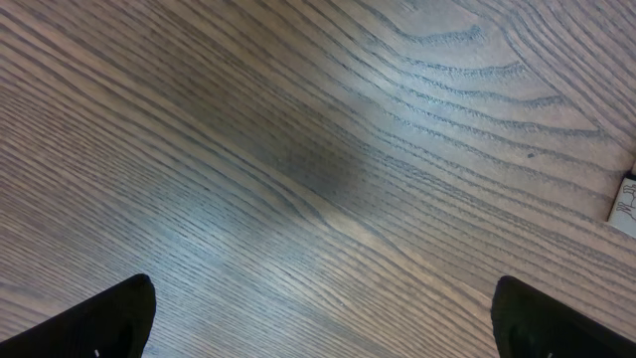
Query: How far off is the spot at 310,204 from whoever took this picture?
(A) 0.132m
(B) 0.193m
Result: B
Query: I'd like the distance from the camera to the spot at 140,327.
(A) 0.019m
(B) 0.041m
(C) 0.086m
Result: C
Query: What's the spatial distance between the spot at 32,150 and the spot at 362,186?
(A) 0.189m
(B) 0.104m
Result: A
